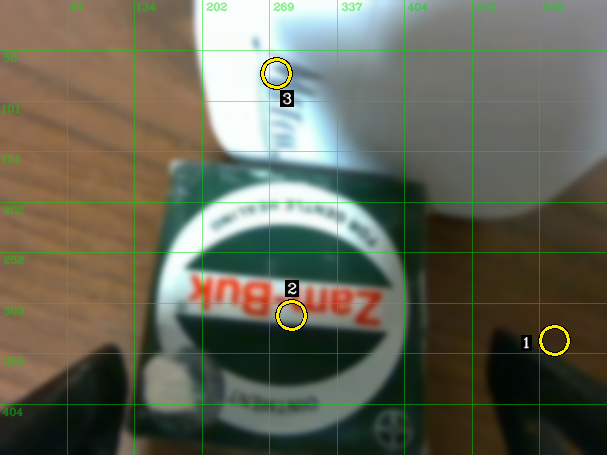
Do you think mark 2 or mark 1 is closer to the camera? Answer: mark 2
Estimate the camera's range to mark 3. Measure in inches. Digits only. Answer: 3.3
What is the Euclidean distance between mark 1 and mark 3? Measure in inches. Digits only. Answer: 4.0
